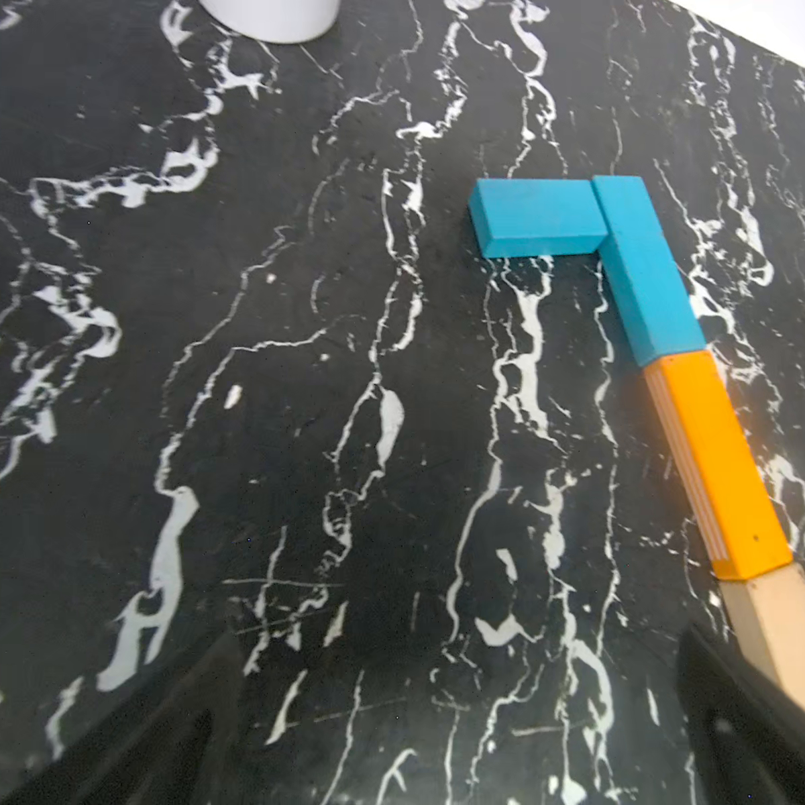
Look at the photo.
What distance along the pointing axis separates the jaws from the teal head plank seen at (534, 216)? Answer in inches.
Around 5.9 inches forward.

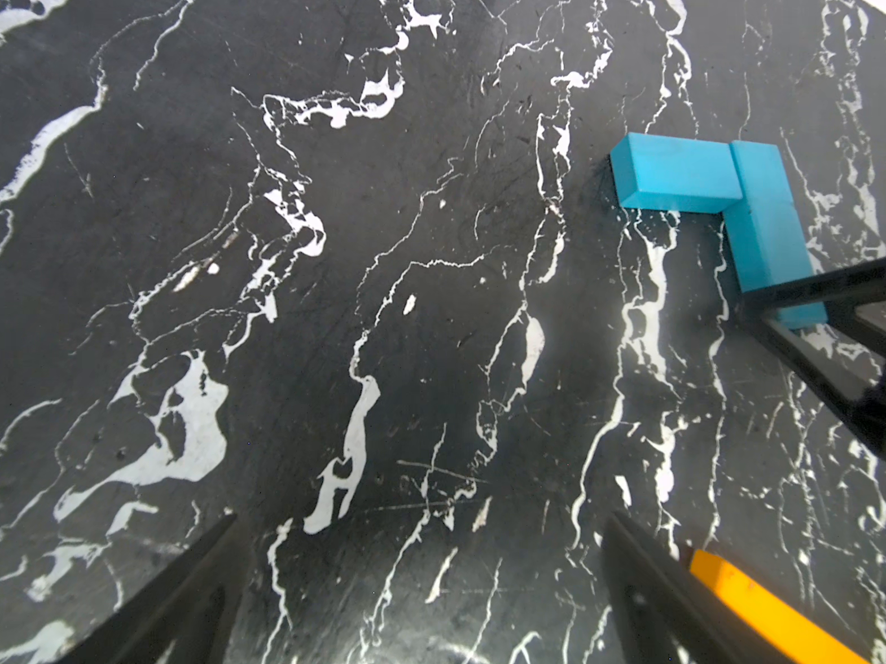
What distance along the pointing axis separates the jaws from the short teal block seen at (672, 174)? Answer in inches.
Around 5.0 inches forward.

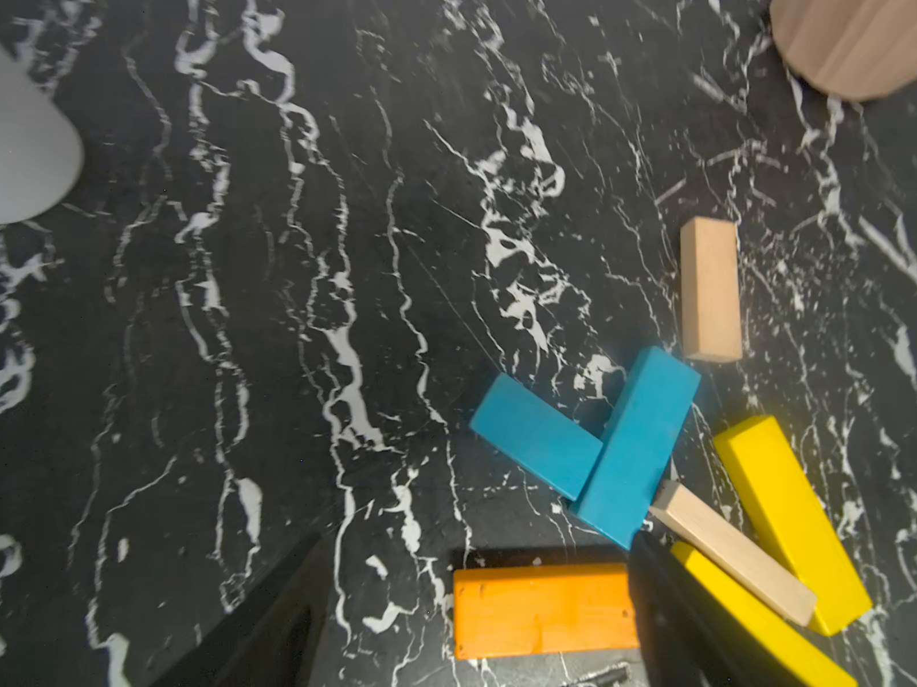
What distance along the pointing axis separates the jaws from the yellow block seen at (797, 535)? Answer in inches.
Around 2.4 inches forward.

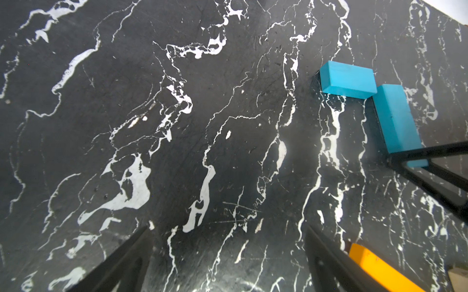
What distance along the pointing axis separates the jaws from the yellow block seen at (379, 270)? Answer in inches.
Around 0.5 inches forward.

